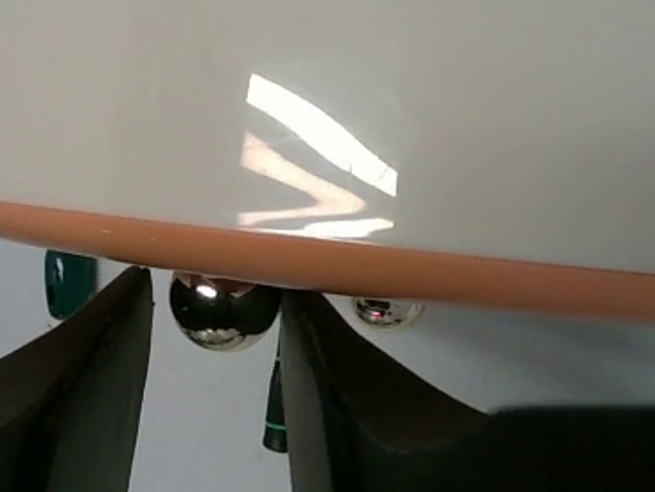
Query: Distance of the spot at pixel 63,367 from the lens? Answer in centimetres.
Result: ~8.9 cm.
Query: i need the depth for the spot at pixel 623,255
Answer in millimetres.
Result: ~88 mm.
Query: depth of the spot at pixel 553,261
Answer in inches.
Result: ~3.5 in.
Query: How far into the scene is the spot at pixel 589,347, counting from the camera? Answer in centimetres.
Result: ~31.0 cm.
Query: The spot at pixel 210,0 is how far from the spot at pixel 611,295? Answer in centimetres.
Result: ~6.4 cm.
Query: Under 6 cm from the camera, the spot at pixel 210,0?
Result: No.
